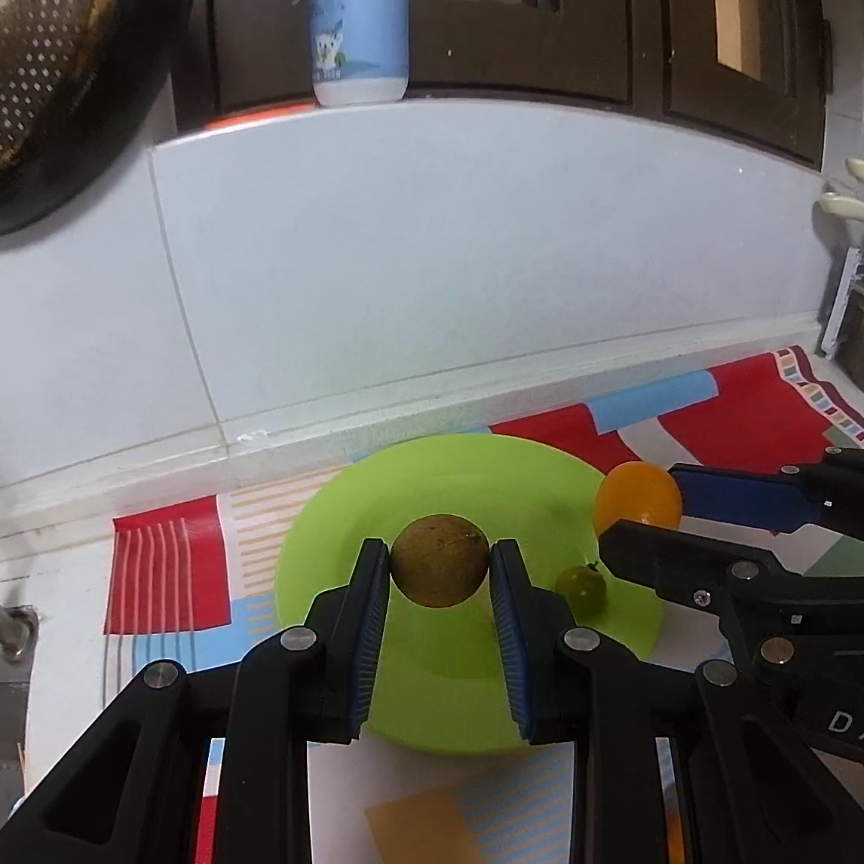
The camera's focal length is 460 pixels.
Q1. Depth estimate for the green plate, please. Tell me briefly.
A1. Looks like 19 centimetres.

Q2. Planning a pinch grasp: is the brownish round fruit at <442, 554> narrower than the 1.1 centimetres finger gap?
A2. No

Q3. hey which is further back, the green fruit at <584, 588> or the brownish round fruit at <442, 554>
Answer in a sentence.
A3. The green fruit sits farther back.

